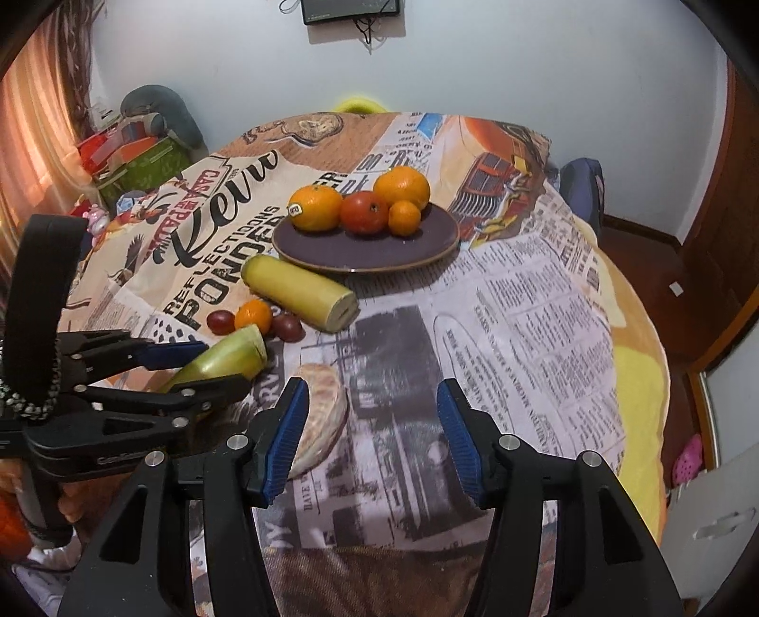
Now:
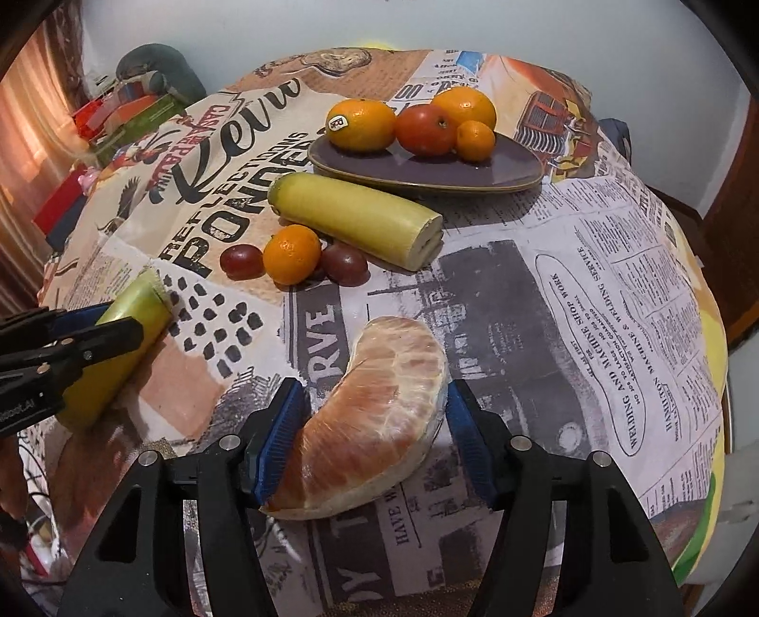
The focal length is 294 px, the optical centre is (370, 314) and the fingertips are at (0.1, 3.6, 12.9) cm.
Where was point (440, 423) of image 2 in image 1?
[336, 433]
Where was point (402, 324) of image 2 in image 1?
[318, 368]
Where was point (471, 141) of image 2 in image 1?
[399, 220]
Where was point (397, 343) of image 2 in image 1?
[312, 380]
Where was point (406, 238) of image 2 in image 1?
[325, 311]
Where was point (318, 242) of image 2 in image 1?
[270, 312]
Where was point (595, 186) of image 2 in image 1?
[514, 245]
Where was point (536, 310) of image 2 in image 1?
[425, 359]
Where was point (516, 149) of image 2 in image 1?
[444, 220]
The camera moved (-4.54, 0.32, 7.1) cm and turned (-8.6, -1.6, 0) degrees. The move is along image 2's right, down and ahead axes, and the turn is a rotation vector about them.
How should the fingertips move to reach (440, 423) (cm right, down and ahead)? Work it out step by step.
Match in image 1: (336, 433)
Lens distortion: too large to triangulate
Depth ~ 11.3 cm
Right of the camera ~ 2.9 cm
Down from the camera ~ 4.5 cm
Offset = (right, down, depth) - fingertips = (2.9, 4.5, 11.3) - (0.1, 3.6, 12.9) = (2.8, 0.9, -1.6) cm
Would the fingertips close on that exact spot? maybe
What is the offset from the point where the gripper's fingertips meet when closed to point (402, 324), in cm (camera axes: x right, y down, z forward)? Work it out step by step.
Match in image 1: (318, 368)
Lens distortion: small
Without the rotation = (318, 368) rotated by (8.6, 1.6, 0) degrees = (327, 323)
Shift in x = 327 - 402 = -75 px
Pixels from centre = 327 - 370 = -43 px
Depth = (focal length * move right - pixels from centre * move ahead) / shift = (294 * (-4.54) - (-43) * 7.1) / (-75) = (-1334.76 - (-305.3)) / (-75) = -1029.46 / (-75) = 13.7 cm
Right of the camera = (x - centre x) * depth / focal length = (402 - 370) * 13.7 / 294 = 1.5 cm
Down from the camera = (y - centre y) * depth / focal length = (324 - 314) * 13.7 / 294 = 0.5 cm
Offset = (right, down, depth) - fingertips = (1.5, 0.5, 13.7) - (0.1, 3.6, 12.9) = (1.4, -3.1, 0.8) cm
Would the fingertips close on that exact spot? no
